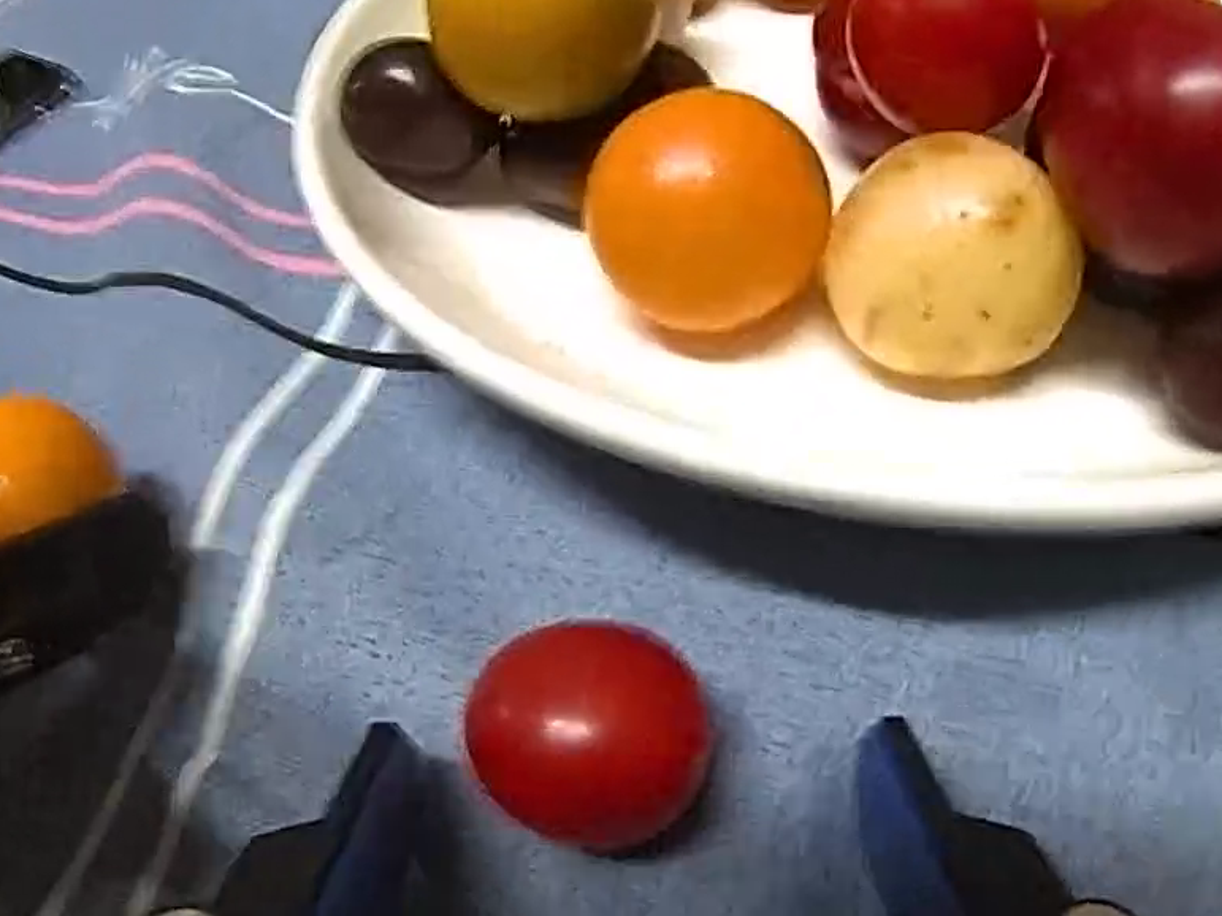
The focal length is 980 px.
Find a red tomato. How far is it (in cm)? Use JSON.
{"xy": [580, 723], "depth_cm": 10.9}
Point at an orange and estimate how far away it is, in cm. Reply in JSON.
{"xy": [704, 194], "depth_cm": 13.7}
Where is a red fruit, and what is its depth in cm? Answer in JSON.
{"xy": [1179, 116], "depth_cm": 10.0}
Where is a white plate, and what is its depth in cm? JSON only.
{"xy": [501, 293], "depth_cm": 16.5}
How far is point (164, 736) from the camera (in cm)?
13.7
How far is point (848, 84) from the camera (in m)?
0.161
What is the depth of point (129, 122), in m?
0.234
